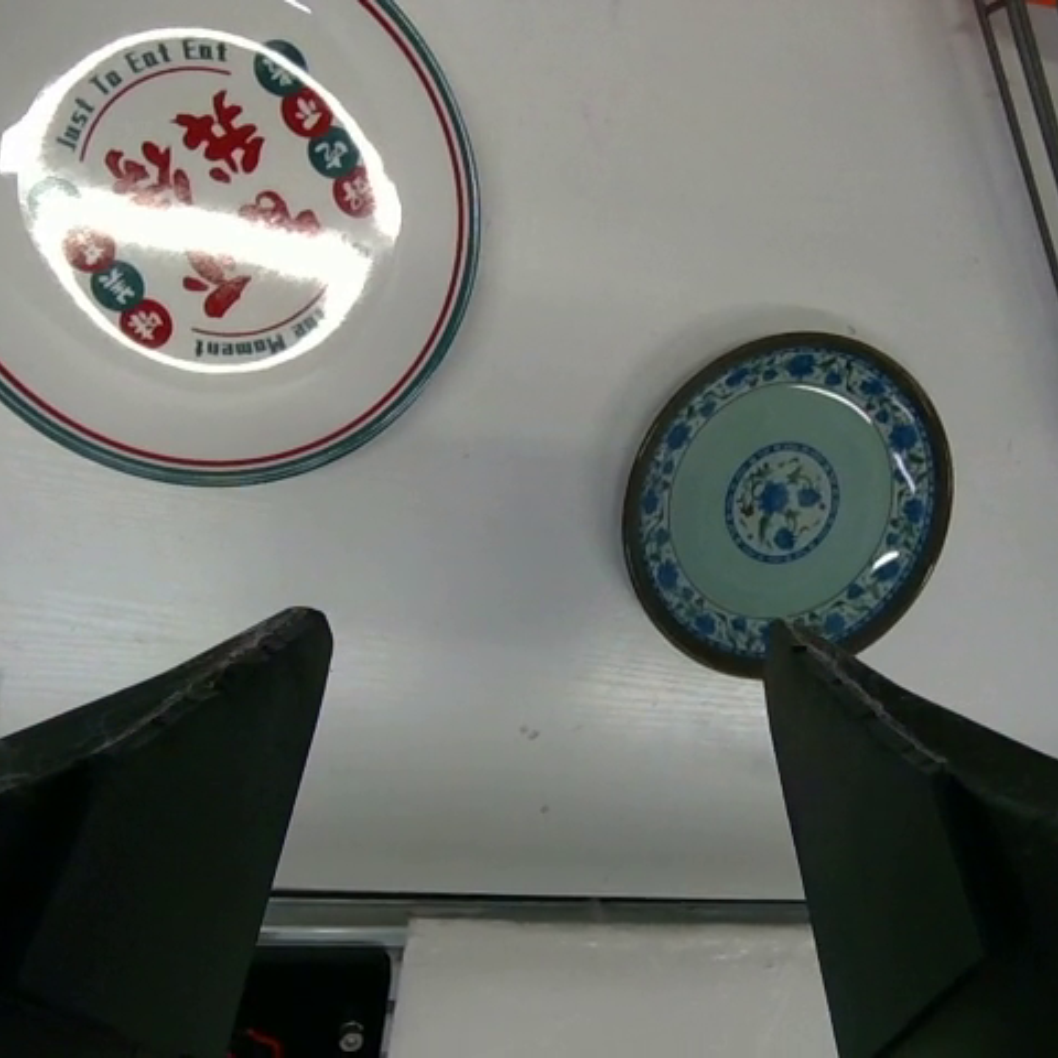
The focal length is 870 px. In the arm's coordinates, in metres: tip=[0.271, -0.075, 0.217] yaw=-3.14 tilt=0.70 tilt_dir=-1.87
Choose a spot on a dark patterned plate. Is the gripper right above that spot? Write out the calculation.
Dark patterned plate: pixel (787, 494)
Spot straight below the gripper: (436, 468)
Offset right in the picture ≈ 0.150 m
Offset up in the picture ≈ -0.015 m
Picture right, in the arm's axes = (cos(yaw), sin(yaw)) = (cos(-3.14), sin(-3.14)) = (-1.000, -0.002)
Picture up, in the arm's axes = (-sin(yaw), cos(yaw)) = (0.002, -1.000)
Move = offset right · picture right + offset up · picture up = 0.150 · (-1.000, -0.002) + (-0.015) · (0.002, -1.000) = (-0.150, 0.015) m
New position = tip + move = (0.271, -0.075) + (-0.150, 0.015) = (0.121, -0.060) m
Length of the move = √((-0.150)² + 0.015²) = 0.151 m
Lined up (within 0.02 m)? 0.151 ≥ 0.02, so no
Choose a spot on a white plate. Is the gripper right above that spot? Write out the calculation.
White plate: pixel (190, 241)
Spot straight below the gripper: (436, 468)
Offset right in the picture ≈ -0.082 m
Offset up in the picture ≈ 0.081 m
Picture right, in the arm's axes = (cos(yaw), sin(yaw)) = (cos(-3.14), sin(-3.14)) = (-1.000, -0.002)
Picture up, in the arm's axes = (-sin(yaw), cos(yaw)) = (0.002, -1.000)
Move = offset right · picture right + offset up · picture up = -0.082 · (-1.000, -0.002) + 0.081 · (0.002, -1.000) = (0.082, -0.081) m
New position = tip + move = (0.271, -0.075) + (0.082, -0.081) = (0.353, -0.156) m
Length of the move = √(0.082² + (-0.081)²) = 0.115 m
Lined up (within 0.02 m)? 0.115 ≥ 0.02, so no
